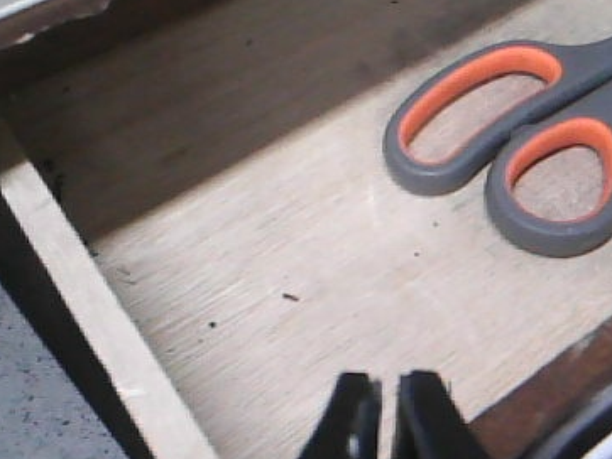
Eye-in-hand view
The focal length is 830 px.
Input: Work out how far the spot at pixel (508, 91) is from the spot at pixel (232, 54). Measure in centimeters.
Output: It's about 10.3 centimeters.
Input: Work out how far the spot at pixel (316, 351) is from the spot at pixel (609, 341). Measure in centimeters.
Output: It's about 10.3 centimeters.
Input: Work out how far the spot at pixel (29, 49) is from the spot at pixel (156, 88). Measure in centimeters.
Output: It's about 12.0 centimeters.
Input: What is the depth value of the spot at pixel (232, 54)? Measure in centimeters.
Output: I'd say 31.2 centimeters.
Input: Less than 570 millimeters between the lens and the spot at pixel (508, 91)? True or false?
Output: true
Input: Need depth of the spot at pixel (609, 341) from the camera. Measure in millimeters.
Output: Somewhere near 141 millimeters.
